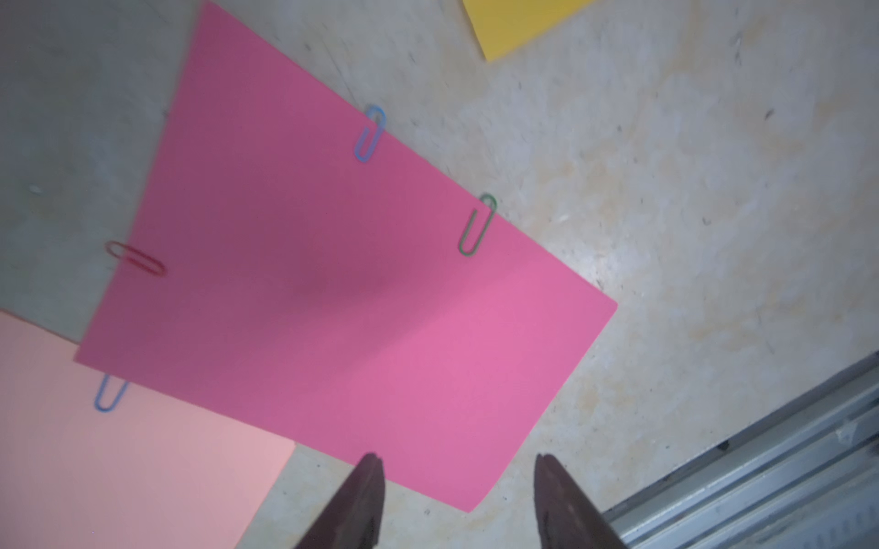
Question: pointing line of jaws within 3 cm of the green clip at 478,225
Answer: No

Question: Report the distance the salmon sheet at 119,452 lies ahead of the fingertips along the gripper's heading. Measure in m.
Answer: Looks like 0.037 m.

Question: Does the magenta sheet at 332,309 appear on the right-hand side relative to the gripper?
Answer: No

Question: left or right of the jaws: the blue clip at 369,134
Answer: Confirmed: left.

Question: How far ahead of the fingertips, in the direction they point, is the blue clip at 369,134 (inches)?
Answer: 3.0 in more.

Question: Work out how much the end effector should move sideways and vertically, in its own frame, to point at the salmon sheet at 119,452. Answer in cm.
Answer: Shift 15.9 cm to the left and 4.3 cm down.

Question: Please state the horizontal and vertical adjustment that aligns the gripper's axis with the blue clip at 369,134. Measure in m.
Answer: To line the gripper up with the blue clip at 369,134 in its own frame, it should move 0.033 m to the left and 0.085 m up.

